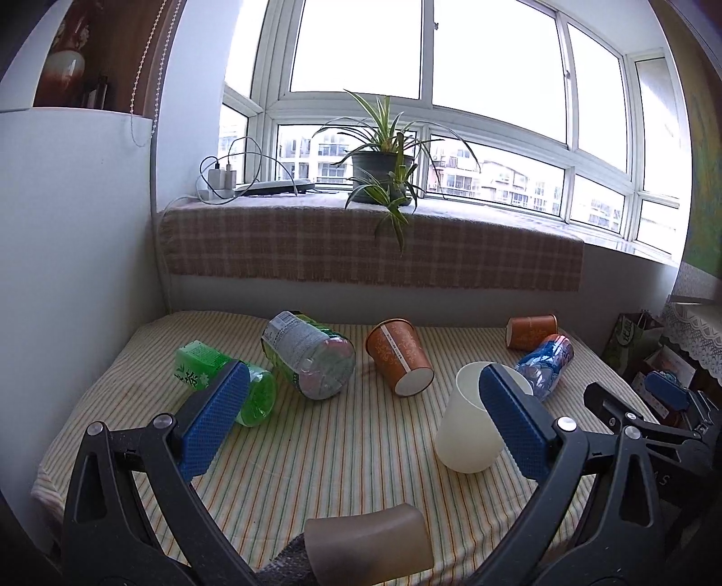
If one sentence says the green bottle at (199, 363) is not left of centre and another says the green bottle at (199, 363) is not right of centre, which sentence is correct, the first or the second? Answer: the second
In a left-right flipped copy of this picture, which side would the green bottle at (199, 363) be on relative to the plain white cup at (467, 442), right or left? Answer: right
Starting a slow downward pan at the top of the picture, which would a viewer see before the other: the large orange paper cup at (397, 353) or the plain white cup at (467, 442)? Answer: the large orange paper cup
